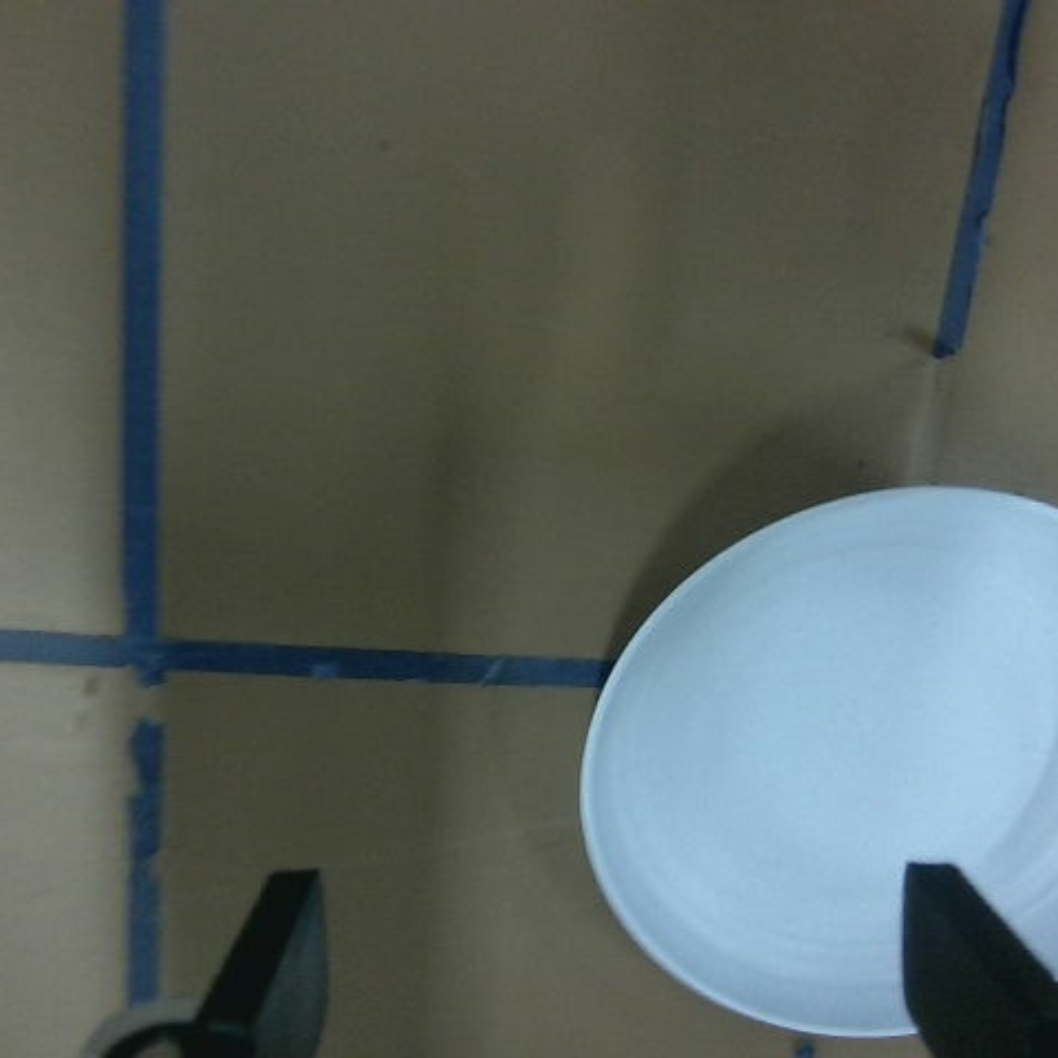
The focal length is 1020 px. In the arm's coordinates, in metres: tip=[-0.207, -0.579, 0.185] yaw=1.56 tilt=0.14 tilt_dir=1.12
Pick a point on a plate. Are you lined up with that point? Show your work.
Plate: at (909, 673)
Spot straight below the gripper: (499, 613)
Gap right in the picture ~ 0.141 m
Gap up in the picture ~ -0.027 m
Picture right, in the arm's axes = (cos(yaw), sin(yaw)) = (cos(1.56), sin(1.56)) = (0.011, 1.000)
Picture up, in the arm's axes = (-sin(yaw), cos(yaw)) = (-1.000, 0.011)
Move = gap right * picture right + gap up * picture up = 0.141 * (0.011, 1.000) + (-0.027) * (-1.000, 0.011) = (0.029, 0.141) m
Goal = tip + move = (-0.207, -0.579) + (0.029, 0.141) = (-0.178, -0.438) m
Length of the move = sqrt(0.029**2 + 0.141**2) = 0.144 m
Lined up (within 0.02 m)? 0.144 >= 0.02, so no
